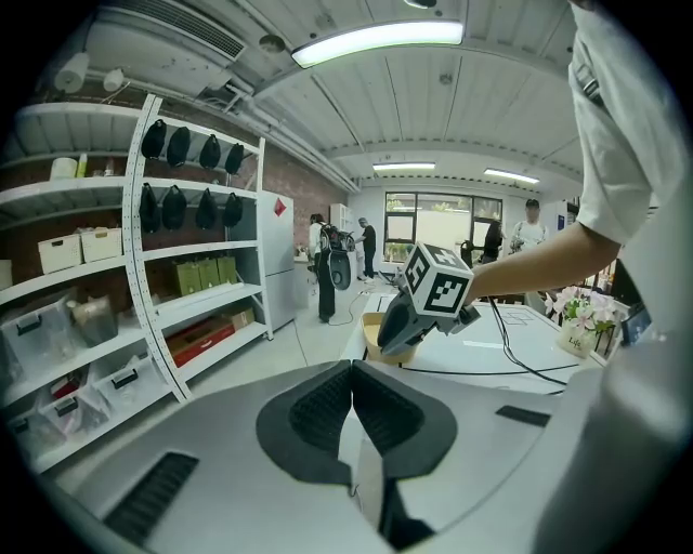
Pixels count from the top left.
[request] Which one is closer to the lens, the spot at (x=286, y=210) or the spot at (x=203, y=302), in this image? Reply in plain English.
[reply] That's the spot at (x=203, y=302).
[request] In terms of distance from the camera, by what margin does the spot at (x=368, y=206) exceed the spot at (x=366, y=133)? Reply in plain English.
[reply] Around 2.45m deeper.
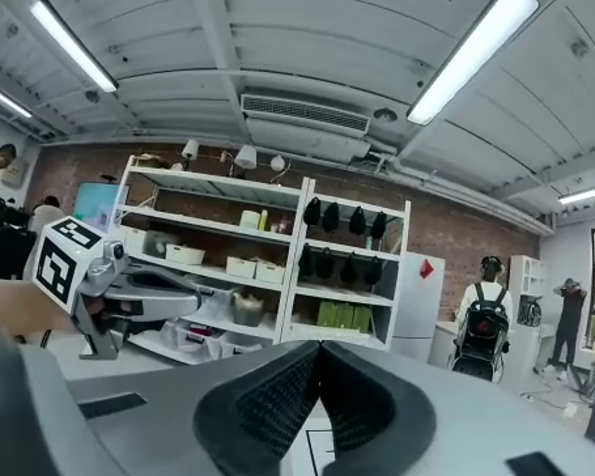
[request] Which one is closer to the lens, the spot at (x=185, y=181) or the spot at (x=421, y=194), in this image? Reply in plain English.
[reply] That's the spot at (x=185, y=181).
